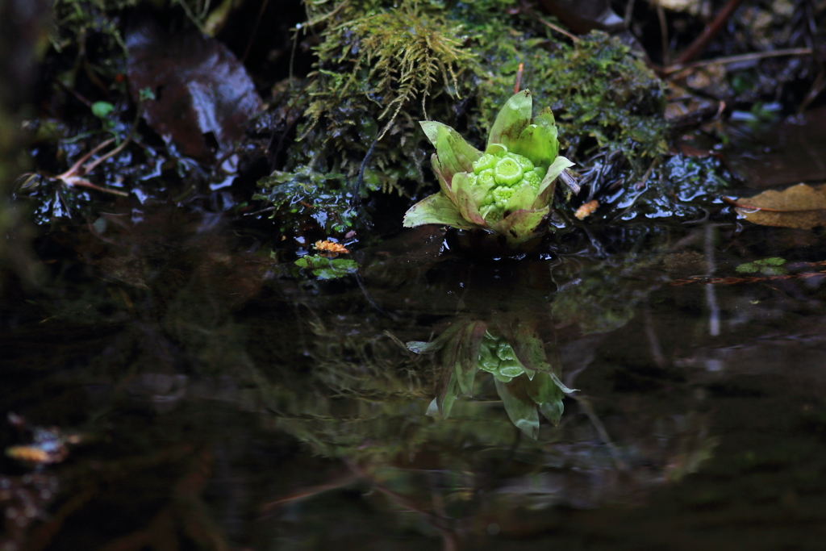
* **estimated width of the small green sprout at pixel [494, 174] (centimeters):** 7.4
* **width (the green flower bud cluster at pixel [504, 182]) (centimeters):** 2.8
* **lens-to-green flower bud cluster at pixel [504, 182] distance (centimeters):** 32.4
